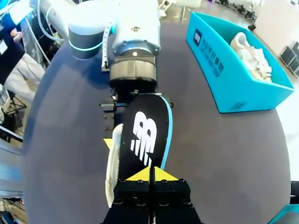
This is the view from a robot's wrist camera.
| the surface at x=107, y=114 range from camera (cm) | 21.8 |
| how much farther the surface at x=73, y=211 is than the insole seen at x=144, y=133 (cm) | 5.0 |
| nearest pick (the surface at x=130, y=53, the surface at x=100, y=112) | surface at x=130, y=53 |
